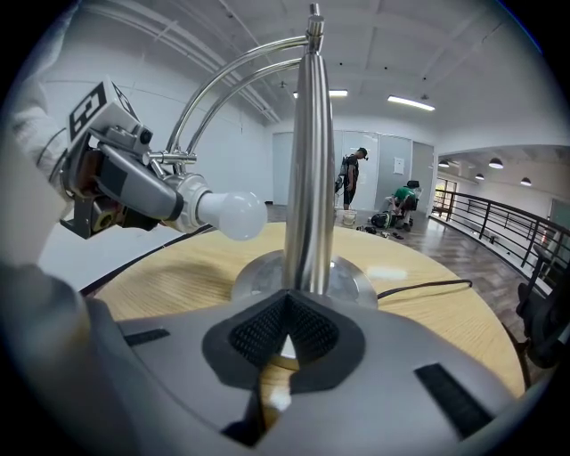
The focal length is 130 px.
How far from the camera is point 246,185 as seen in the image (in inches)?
131.90

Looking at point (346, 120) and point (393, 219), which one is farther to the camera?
point (346, 120)

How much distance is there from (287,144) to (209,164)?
2674mm

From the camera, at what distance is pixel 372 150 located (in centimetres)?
323.3

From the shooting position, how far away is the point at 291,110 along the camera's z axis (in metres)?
3.44

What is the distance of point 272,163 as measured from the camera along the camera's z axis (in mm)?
4268

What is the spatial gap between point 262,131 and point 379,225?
4.16 meters

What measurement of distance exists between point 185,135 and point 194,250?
2.44 m

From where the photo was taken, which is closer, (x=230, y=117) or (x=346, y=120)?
(x=230, y=117)

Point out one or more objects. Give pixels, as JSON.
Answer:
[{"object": "upright post", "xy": [307, 179]}]

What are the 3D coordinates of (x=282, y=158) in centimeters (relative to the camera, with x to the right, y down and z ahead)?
(-13.7, -216.8, 410.5)

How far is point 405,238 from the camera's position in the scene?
188.4 cm

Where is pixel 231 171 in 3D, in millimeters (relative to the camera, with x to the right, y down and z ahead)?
(-1251, -1190, 2762)

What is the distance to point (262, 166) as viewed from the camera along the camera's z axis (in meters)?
3.96

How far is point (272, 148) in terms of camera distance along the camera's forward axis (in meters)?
4.08

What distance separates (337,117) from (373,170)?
1918 mm

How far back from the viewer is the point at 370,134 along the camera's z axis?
10.214 feet

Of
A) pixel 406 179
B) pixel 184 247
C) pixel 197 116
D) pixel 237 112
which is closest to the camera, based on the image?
pixel 184 247
